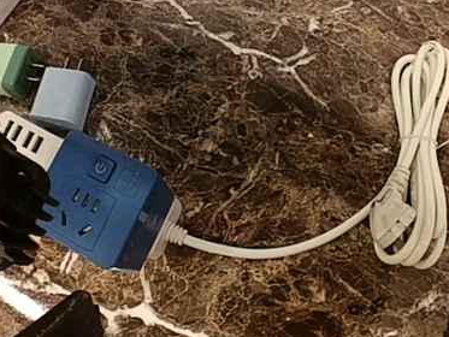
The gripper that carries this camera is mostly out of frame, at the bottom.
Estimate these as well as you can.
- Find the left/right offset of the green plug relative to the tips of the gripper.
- left by 21.8 cm
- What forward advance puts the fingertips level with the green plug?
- 21.5 cm
